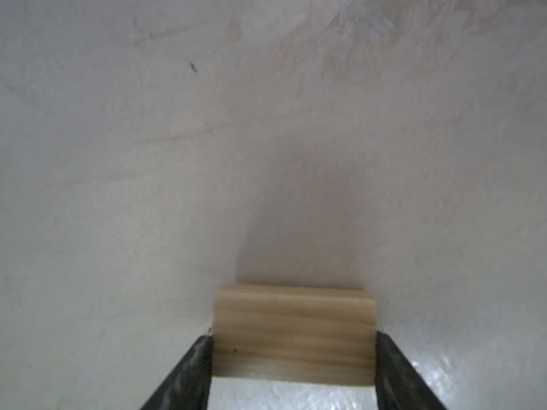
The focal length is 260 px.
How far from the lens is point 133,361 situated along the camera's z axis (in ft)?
0.420

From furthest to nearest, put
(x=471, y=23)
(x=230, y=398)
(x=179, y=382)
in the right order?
1. (x=230, y=398)
2. (x=471, y=23)
3. (x=179, y=382)

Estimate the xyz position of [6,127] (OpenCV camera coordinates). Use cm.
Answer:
(-13.3, -3.6, 14.0)

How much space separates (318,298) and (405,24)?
0.107 meters

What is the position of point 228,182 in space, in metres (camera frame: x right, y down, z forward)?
(-0.020, -0.009, 0.117)

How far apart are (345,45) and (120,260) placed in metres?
0.137

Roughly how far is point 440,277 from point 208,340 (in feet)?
0.303

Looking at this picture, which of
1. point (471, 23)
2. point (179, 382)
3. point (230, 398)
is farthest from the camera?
point (230, 398)

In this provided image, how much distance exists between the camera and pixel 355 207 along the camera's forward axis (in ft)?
0.347

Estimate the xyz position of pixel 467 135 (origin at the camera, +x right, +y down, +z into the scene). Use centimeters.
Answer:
(7.7, -2.6, 9.7)

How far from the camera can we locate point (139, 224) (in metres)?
0.126

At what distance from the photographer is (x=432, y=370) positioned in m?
0.100

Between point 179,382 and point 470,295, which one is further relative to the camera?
point 470,295

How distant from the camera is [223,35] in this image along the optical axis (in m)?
0.116

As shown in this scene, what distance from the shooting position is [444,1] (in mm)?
98

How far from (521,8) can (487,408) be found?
148 millimetres

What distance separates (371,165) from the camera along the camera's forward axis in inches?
4.10

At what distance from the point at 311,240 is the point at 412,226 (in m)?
0.042

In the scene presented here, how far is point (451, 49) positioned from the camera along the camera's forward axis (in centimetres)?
9.7

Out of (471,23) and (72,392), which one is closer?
(471,23)

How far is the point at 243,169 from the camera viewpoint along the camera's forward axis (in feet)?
0.378

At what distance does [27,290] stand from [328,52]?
0.181m

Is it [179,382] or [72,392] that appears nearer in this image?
[179,382]
